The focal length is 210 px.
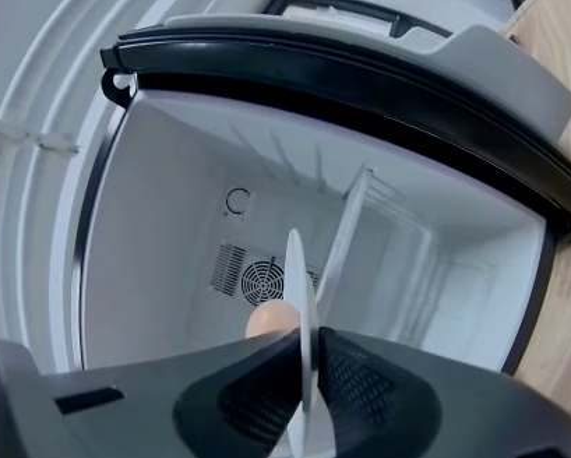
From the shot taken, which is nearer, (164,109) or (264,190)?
(164,109)

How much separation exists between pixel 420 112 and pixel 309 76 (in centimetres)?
7.5

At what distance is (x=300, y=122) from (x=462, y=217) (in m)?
0.185

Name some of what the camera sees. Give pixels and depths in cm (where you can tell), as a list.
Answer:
- egg (270, 319): 13.1 cm
- plate (298, 282)

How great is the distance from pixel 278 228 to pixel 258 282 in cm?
10.0

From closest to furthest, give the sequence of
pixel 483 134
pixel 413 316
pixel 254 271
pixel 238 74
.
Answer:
pixel 483 134, pixel 238 74, pixel 413 316, pixel 254 271

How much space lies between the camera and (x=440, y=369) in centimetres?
5.4

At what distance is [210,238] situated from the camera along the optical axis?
0.380 metres

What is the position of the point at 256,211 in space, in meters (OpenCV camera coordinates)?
(-0.051, -0.030, 0.367)

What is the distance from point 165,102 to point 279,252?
266 mm

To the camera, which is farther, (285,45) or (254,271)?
(254,271)

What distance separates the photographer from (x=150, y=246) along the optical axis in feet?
0.860

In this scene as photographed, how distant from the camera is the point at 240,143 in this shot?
21.5 centimetres

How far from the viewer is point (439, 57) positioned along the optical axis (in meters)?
0.086

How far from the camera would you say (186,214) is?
1.045 feet

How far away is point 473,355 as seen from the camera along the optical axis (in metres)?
0.146

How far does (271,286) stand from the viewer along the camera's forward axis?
14.07 inches

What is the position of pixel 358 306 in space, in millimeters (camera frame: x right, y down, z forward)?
(122, 134, 336)
